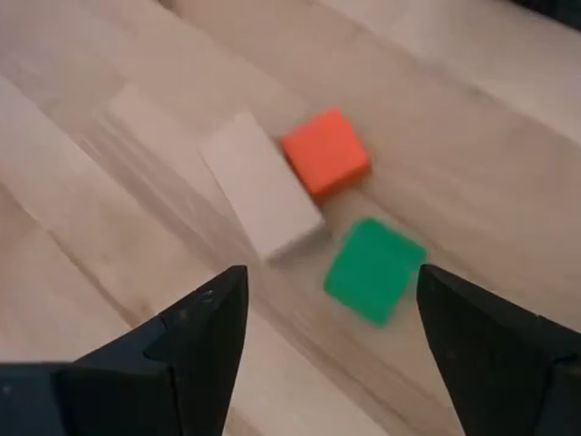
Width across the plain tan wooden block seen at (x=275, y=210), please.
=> 0.027 metres wide.
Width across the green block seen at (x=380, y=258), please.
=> 0.027 metres wide.
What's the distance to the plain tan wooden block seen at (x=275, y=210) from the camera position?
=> The depth is 0.149 metres.
